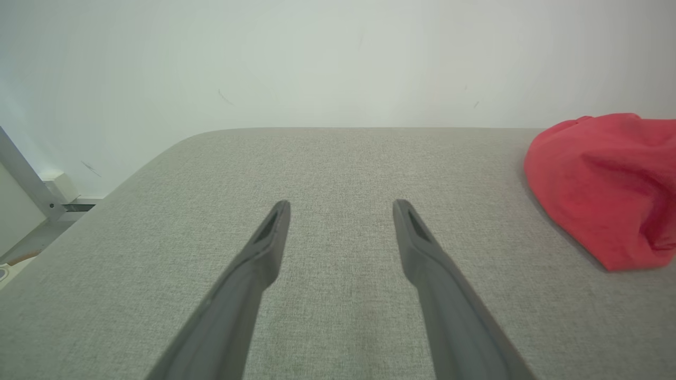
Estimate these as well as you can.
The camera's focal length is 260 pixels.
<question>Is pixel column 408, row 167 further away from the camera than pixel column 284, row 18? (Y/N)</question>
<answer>N</answer>
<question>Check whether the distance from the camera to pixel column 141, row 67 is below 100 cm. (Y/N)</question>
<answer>Y</answer>
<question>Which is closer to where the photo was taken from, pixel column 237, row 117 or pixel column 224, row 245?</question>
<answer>Pixel column 224, row 245</answer>
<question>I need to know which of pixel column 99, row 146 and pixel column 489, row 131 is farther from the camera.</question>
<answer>Pixel column 99, row 146</answer>
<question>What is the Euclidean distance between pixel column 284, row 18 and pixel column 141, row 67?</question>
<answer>35.4 cm</answer>
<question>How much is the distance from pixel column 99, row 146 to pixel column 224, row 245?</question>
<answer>74.3 cm</answer>
